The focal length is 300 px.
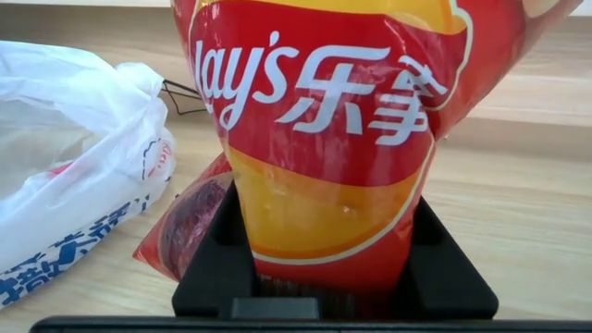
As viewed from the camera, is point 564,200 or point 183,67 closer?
point 564,200

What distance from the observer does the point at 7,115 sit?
30.1 centimetres

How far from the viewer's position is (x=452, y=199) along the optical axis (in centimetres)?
31.6

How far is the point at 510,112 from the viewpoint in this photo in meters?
0.448

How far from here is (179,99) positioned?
0.553 metres

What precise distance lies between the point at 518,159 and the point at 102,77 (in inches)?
19.53

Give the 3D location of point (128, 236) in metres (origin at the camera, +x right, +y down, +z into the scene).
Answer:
(-0.140, 0.056, 0.252)

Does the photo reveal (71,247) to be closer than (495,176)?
Yes

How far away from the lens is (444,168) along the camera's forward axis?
0.371 meters

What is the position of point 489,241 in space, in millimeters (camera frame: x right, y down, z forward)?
(168, 62, 262)

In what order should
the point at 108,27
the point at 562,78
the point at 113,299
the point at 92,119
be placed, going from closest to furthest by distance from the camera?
the point at 113,299 < the point at 92,119 < the point at 562,78 < the point at 108,27

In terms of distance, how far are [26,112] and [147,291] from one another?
24.5 centimetres

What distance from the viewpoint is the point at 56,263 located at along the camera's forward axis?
0.694 feet

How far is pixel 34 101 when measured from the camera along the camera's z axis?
0.994 feet

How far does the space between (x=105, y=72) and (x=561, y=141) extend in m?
0.597

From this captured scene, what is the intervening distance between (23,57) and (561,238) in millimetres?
527

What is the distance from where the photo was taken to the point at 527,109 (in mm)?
441

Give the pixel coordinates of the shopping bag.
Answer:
(75, 158)
